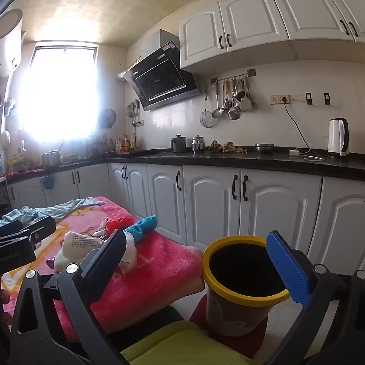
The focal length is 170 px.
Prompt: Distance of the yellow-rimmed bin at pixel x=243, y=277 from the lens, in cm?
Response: 50.8

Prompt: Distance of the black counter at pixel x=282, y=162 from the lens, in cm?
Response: 63.2

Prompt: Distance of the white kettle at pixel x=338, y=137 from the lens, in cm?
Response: 65.7

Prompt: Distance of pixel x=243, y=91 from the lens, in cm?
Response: 117.5

